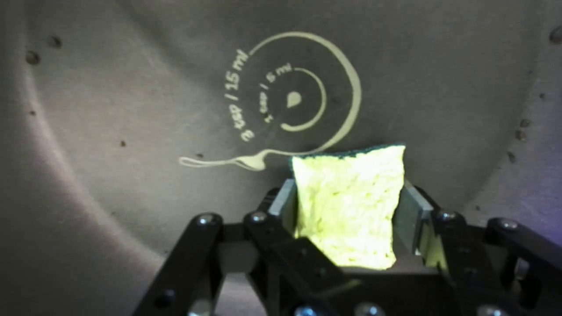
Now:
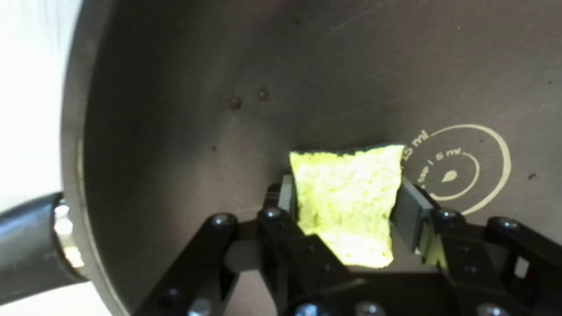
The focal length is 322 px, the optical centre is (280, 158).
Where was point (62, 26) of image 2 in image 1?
out of view
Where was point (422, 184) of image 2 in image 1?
[267, 113]
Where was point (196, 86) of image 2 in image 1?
out of view
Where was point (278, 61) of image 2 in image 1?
[53, 2]
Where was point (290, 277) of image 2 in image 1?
on the gripper
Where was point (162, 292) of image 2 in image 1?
on the gripper
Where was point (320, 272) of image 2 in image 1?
on the gripper
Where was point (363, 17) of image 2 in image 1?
out of view
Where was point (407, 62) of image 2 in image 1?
out of view
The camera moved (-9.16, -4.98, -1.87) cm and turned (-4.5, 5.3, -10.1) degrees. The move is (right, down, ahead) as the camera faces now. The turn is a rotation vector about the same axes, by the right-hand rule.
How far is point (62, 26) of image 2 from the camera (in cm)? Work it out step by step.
Match in image 1: out of view, so can't triangulate
Depth ≈ 13.0 cm
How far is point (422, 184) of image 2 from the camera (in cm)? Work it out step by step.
Match in image 1: (267, 113)
Lens distortion: small
Without the rotation = (267, 113) rotated by (4.5, -5.3, 10.1) degrees = (247, 82)
Parallax in x = 247 - 422 = -175 px
Pixels from centre = 247 - 280 = -33 px
Depth = (focal length · move right - pixels from centre · move ahead) / parallax = (322 · (-9.16) - (-33) · (-1.87)) / (-175) = (-2949.52 - 61.71) / (-175) = -3011.23 / (-175) = 17.2 cm
